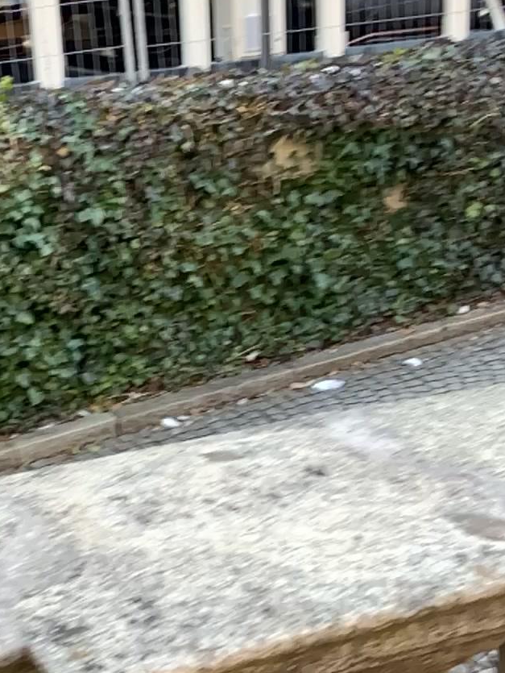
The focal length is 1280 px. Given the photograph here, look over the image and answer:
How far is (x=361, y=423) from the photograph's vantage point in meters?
1.50

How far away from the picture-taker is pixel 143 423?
1.55m

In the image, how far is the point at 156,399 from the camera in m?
1.65

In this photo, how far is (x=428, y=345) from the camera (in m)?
1.80
